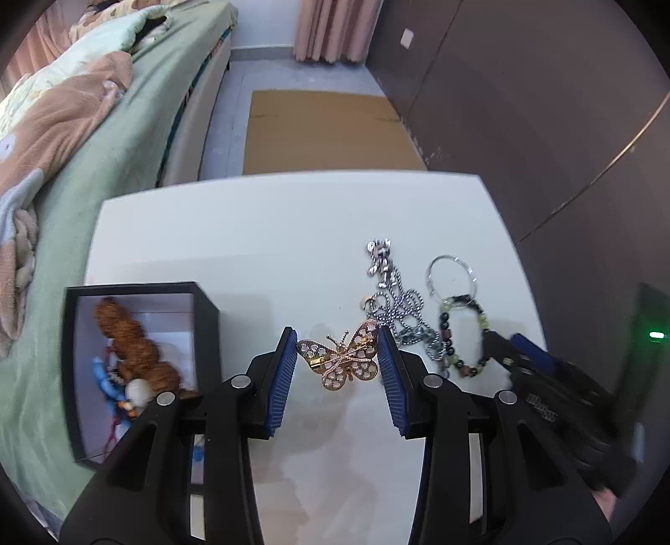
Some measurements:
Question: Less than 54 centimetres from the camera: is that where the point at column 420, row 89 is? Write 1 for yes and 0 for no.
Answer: 0

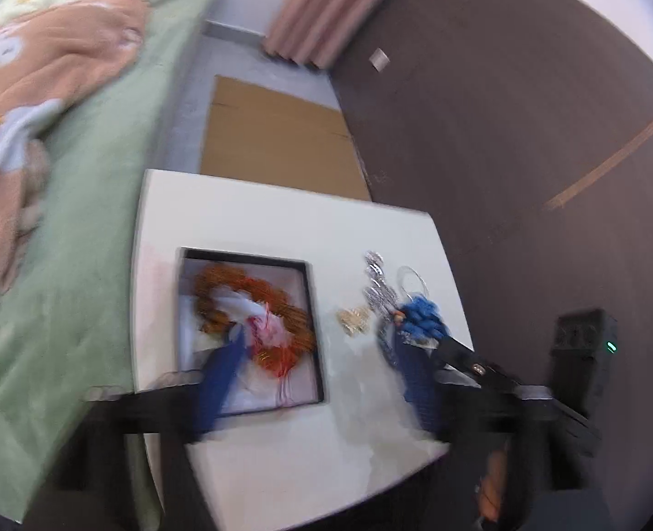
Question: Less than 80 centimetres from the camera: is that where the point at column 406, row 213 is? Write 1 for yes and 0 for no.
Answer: 1

